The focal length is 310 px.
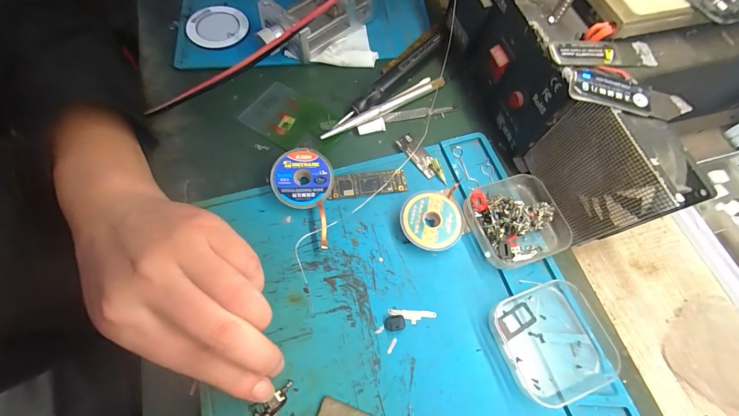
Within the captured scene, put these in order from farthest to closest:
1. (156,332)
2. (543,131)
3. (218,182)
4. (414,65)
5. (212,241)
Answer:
(414,65)
(218,182)
(543,131)
(212,241)
(156,332)

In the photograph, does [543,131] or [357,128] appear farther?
[357,128]

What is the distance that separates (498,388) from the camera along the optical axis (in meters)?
0.192

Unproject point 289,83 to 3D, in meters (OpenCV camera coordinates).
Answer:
(-0.074, -0.116, 0.290)

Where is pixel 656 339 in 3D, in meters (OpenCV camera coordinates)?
(0.198, 0.090, 0.214)

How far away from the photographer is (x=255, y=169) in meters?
0.252

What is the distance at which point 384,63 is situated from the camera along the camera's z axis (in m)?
0.302

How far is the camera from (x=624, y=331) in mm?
215

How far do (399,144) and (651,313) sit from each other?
0.220 metres

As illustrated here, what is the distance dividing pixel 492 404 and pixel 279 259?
165 mm

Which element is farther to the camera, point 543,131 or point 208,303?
point 543,131

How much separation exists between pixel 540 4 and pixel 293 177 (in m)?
0.209

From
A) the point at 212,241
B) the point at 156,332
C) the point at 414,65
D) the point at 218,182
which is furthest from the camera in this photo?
the point at 414,65

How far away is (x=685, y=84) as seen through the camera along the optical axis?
0.689 feet

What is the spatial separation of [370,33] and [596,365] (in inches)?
13.00

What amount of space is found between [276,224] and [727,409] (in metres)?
0.320

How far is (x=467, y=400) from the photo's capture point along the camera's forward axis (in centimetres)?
18.9

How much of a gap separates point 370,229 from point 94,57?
0.834ft

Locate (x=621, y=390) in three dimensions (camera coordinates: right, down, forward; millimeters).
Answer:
(155, 112, 191)

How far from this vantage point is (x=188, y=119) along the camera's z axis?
26.7 cm

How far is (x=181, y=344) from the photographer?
0.507 ft

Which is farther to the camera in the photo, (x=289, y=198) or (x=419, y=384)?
(x=289, y=198)

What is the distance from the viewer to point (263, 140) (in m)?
0.262
